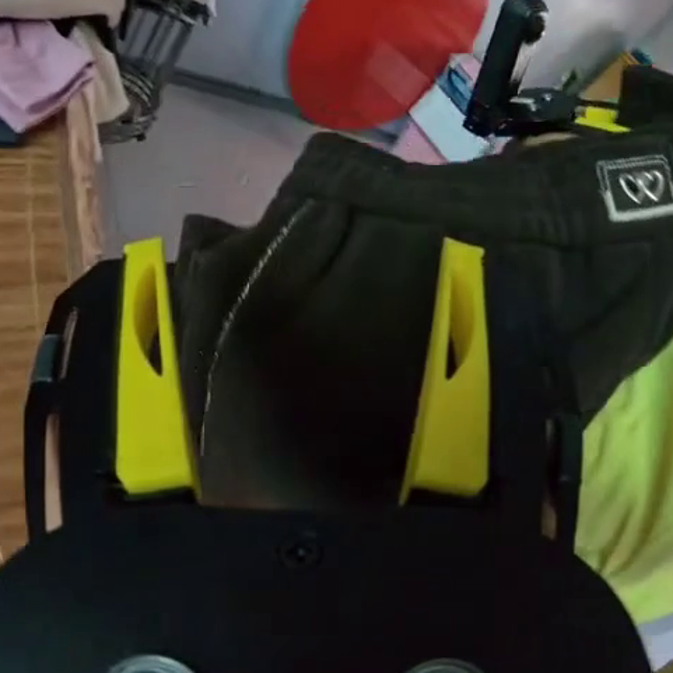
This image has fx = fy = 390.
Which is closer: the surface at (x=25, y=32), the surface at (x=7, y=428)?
the surface at (x=7, y=428)
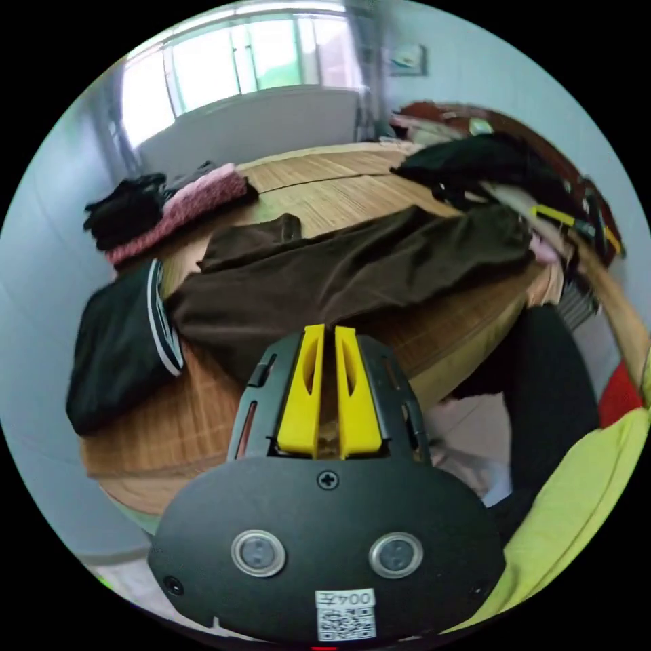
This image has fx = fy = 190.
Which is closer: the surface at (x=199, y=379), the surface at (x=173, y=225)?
the surface at (x=199, y=379)
